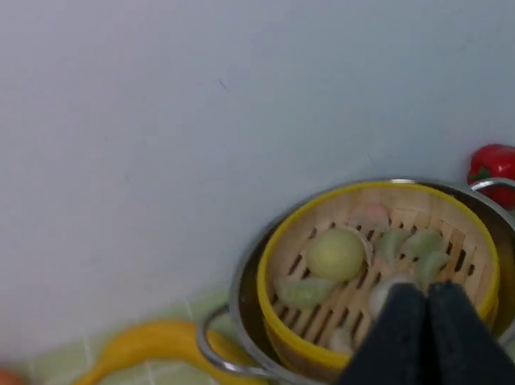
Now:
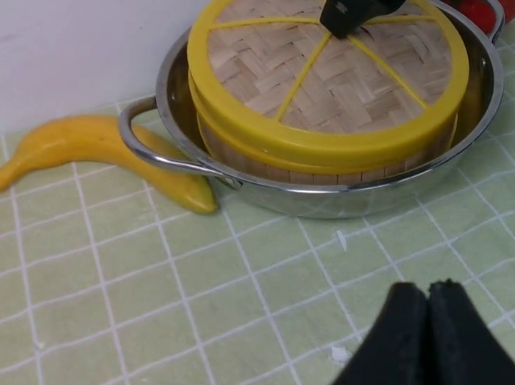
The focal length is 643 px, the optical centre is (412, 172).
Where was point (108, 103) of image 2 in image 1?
[178, 302]
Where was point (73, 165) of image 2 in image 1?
[146, 365]
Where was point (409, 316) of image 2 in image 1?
on the gripper
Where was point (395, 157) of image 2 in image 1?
hidden
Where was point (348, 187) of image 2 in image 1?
out of view
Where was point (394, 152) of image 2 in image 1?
hidden
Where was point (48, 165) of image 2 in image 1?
[125, 366]
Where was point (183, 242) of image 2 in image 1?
out of view
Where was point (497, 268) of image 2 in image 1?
out of view
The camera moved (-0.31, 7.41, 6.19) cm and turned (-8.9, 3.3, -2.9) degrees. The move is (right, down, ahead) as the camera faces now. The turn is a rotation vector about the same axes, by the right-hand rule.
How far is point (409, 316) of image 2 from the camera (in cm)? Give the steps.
Match in image 1: it moves with the camera, so can't triangulate
Estimated depth ~ 10.0 cm
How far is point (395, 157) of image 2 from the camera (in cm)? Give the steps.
Match in image 1: hidden, so can't triangulate
Estimated depth ~ 45.8 cm
